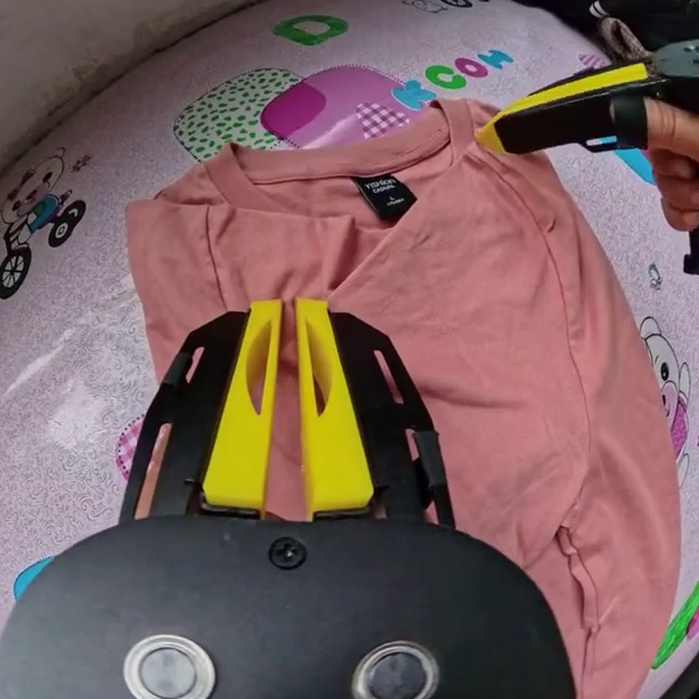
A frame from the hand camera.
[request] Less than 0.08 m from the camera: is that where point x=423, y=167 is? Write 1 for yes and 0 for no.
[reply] 0
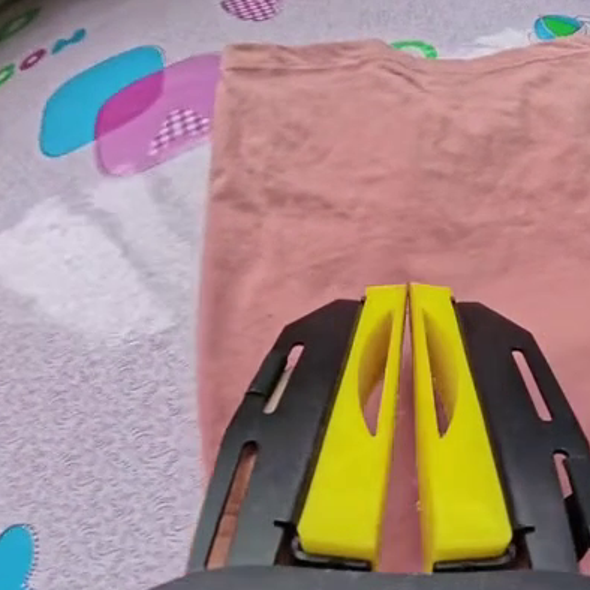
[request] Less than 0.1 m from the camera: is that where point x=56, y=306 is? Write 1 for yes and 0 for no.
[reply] 0
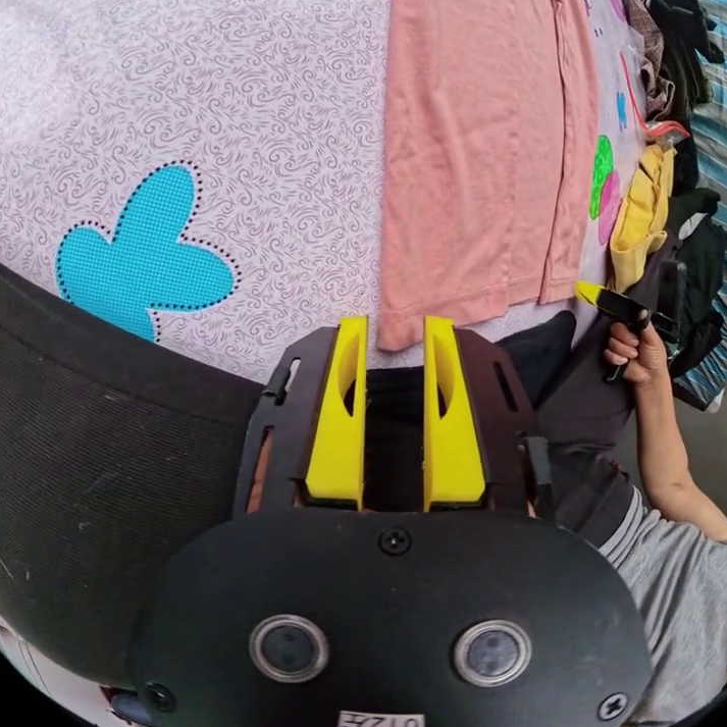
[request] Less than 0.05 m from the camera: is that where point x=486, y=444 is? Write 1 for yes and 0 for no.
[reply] 0
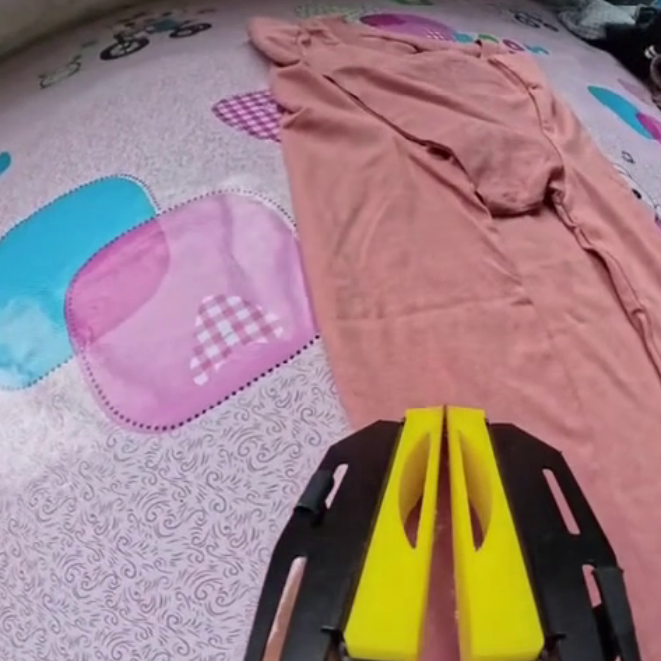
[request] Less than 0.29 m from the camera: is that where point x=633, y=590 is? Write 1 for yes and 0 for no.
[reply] 1
